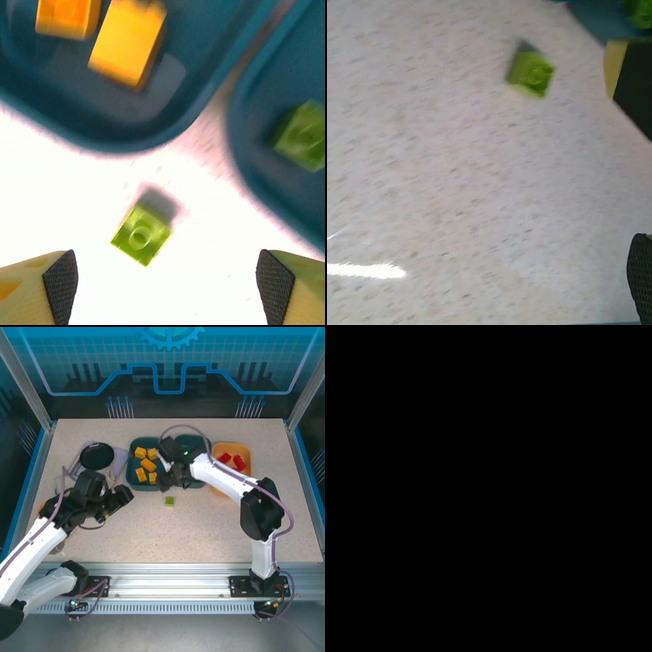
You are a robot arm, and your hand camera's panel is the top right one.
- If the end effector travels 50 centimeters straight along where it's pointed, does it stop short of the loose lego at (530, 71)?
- No.
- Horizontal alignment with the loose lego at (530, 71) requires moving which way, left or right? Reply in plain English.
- Right, no doubt.
